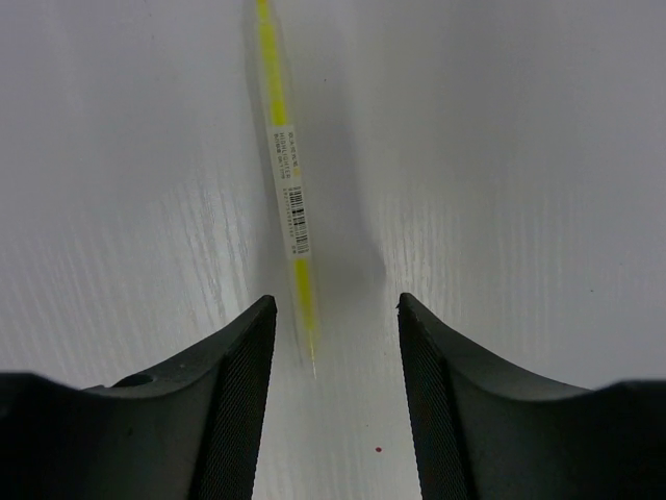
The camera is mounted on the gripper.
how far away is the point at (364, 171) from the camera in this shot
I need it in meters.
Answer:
0.154 m
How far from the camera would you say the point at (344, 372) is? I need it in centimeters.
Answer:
17.5 cm
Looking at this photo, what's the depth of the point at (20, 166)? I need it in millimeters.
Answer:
145 mm
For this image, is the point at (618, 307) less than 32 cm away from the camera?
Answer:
yes
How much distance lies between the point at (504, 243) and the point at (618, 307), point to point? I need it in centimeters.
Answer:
6.3 cm
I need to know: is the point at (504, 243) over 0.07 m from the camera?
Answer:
yes
